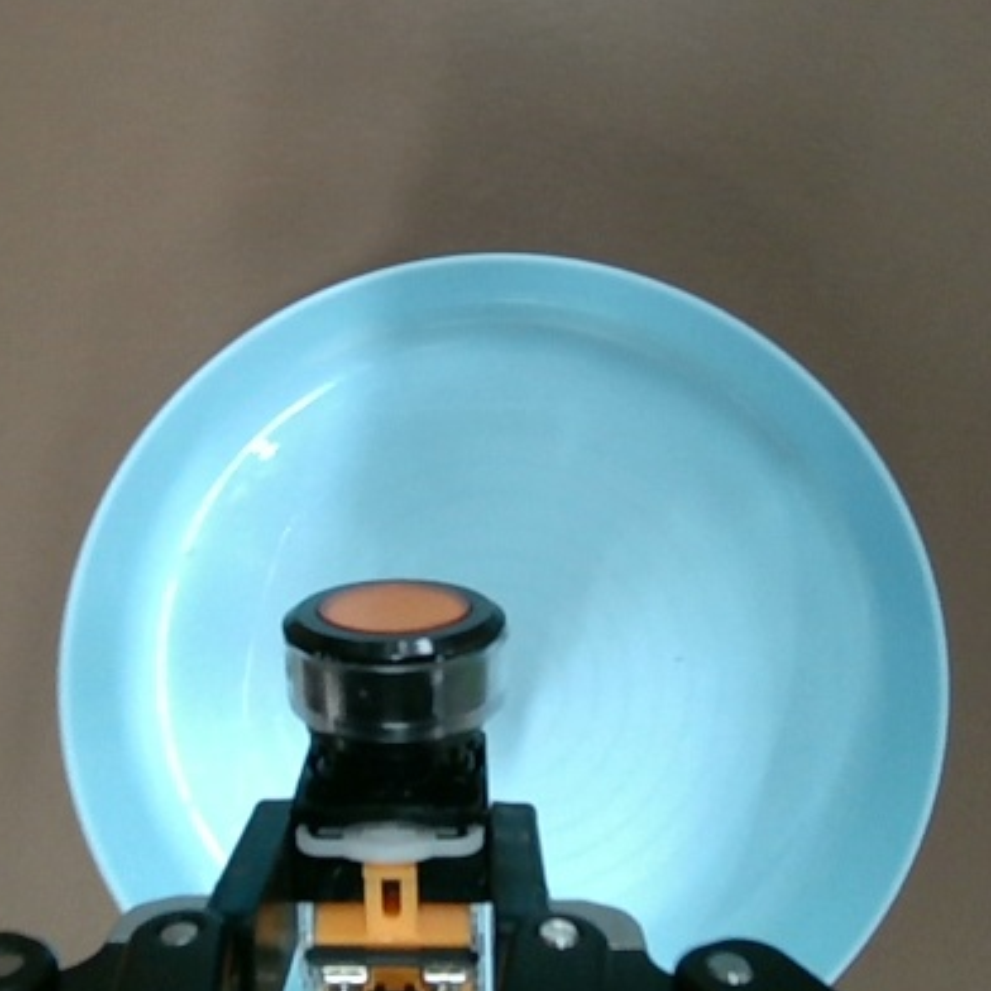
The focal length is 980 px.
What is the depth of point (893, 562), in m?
0.202
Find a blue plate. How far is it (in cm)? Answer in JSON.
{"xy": [559, 436], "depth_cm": 21.1}
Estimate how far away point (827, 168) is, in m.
0.211
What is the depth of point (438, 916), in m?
0.140
